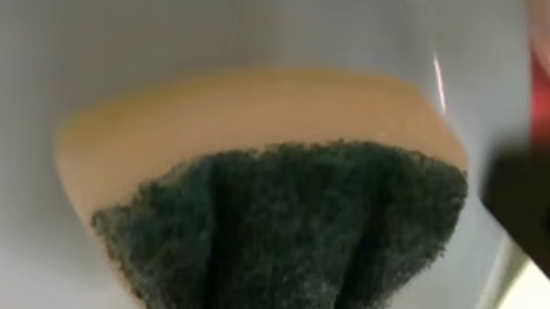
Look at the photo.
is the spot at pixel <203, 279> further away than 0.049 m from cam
Yes

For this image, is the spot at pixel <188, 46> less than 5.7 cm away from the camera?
No

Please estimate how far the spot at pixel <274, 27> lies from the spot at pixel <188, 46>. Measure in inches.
About 0.6 in

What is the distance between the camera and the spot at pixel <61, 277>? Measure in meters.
About 0.097 m

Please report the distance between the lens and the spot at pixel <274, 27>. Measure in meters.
About 0.101 m

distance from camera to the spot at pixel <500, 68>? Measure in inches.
About 4.9 in

